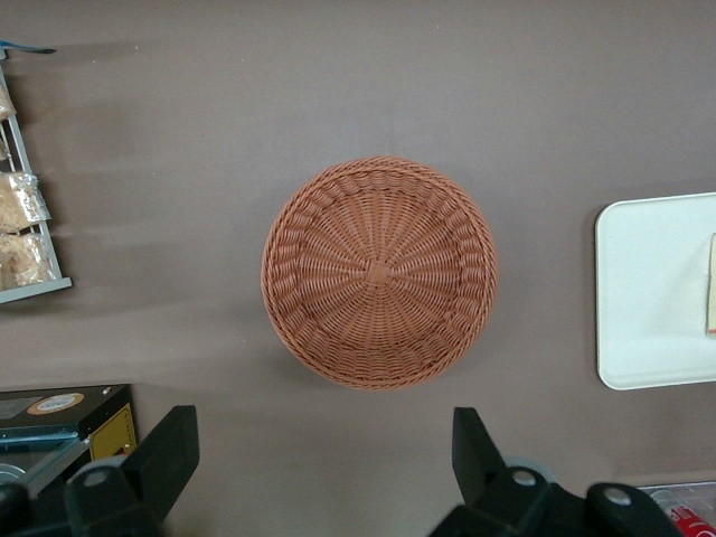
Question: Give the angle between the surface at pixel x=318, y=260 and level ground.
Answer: around 0°

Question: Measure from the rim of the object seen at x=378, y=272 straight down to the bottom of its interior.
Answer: around 4.5 cm

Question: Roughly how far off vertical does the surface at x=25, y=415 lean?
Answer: around 3°

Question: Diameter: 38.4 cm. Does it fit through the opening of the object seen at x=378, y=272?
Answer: no

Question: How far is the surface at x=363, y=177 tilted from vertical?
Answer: around 30°

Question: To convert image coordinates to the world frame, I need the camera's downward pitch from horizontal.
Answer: around 82°

